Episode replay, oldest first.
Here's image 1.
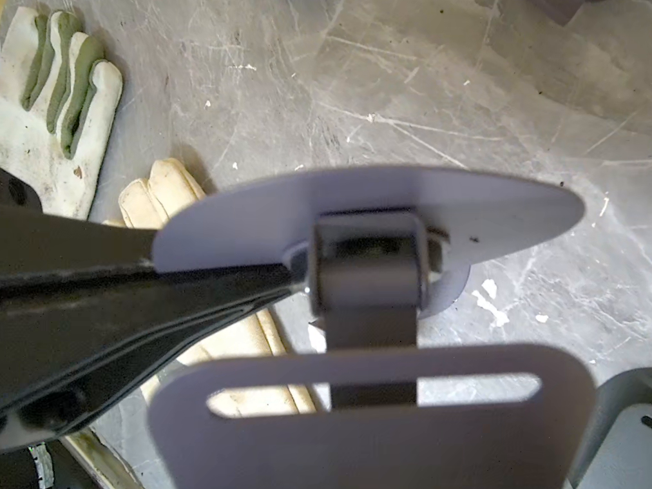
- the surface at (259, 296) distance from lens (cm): 10.8
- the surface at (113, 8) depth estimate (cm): 38.5
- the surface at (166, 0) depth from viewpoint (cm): 35.5
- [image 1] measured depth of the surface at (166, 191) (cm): 32.8
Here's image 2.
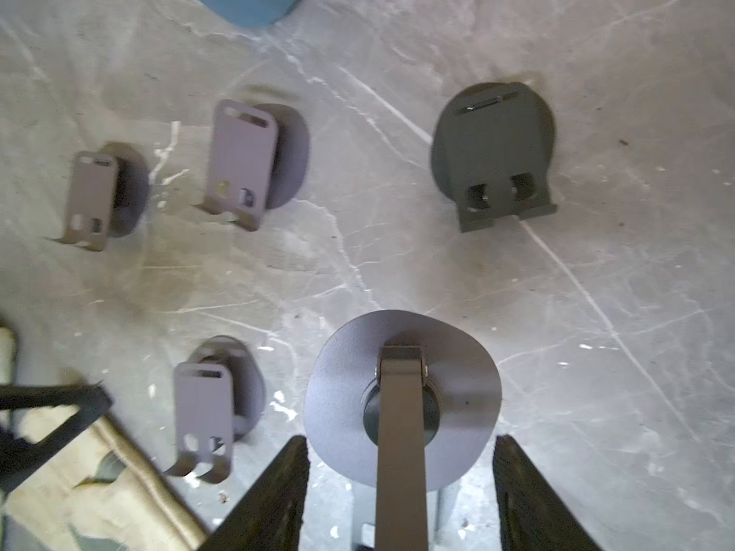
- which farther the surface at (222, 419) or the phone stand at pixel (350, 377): surface at (222, 419)
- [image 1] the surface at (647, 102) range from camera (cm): 19.8
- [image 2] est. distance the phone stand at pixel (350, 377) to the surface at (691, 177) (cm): 23.2
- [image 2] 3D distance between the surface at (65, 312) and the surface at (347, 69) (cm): 36.6
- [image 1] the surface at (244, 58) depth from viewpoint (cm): 31.7
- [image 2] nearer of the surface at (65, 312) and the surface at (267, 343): surface at (267, 343)
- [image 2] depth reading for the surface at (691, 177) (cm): 17.4
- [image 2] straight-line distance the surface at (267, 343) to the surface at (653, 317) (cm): 28.1
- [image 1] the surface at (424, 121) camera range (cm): 25.3
